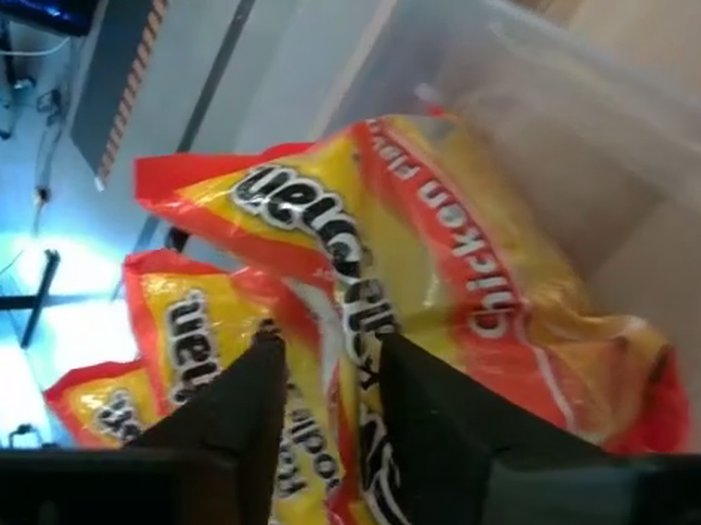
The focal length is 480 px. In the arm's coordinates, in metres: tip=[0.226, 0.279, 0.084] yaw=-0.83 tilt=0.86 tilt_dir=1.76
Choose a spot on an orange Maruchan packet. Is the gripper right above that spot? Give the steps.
Orange Maruchan packet: at (204, 310)
Going straight down, the gripper lands at: (339, 356)
Error right in the image ~ -0.052 m
Error up in the image ~ 0.010 m
Image right, in the arm's axes = (cos(yaw), sin(yaw)) = (cos(-0.83), sin(-0.83)) = (0.675, -0.738)
Image up, in the arm's axes = (-sin(yaw), cos(yaw)) = (0.738, 0.675)
Move = error right * image right + error up * image up = -0.052 * (0.675, -0.738) + 0.010 * (0.738, 0.675) = (-0.028, 0.045) m
New position = tip + move = (0.226, 0.279) + (-0.028, 0.045) = (0.198, 0.324) m
Distance to move = sqrt((-0.028)**2 + 0.045**2) = 0.053 m
Lined up (within 0.02 m)? 0.053 >= 0.02, so no
